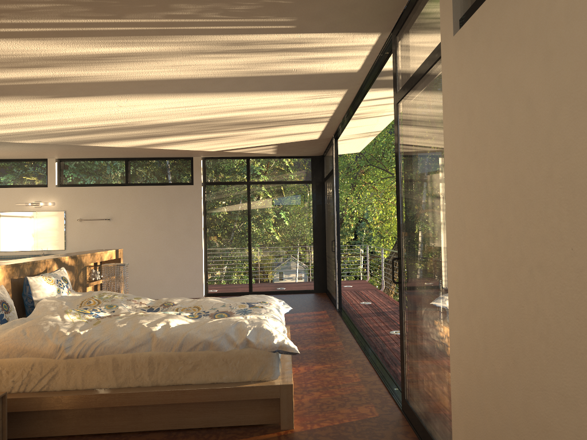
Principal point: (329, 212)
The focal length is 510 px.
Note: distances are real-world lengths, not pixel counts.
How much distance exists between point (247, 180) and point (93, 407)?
21.0 ft

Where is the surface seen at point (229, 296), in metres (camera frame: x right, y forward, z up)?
(-1.77, 8.96, -1.49)

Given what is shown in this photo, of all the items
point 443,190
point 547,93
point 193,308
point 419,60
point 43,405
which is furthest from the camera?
point 193,308

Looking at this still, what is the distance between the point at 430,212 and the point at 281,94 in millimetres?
2327

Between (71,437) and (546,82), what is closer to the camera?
(546,82)

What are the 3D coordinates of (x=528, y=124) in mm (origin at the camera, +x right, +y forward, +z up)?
(577, 1462, 255)

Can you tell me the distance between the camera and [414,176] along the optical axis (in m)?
2.86

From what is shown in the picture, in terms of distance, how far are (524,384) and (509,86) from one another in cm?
91

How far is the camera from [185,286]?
8849 mm

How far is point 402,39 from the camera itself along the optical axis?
3073 mm

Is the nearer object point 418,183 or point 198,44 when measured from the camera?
point 418,183

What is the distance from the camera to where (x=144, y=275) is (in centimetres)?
879

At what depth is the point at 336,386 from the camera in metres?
3.82

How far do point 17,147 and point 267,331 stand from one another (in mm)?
3764

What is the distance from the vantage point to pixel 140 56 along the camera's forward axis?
2984mm

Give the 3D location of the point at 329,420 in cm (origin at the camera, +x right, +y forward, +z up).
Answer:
(0, 315, -129)

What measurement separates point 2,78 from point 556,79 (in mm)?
3011

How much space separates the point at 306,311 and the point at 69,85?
4728 mm

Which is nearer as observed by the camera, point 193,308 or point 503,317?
point 503,317

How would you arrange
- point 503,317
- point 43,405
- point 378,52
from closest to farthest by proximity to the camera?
point 503,317, point 43,405, point 378,52

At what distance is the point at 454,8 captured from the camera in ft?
6.84

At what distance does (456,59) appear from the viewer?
205cm

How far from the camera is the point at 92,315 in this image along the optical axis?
11.7 feet
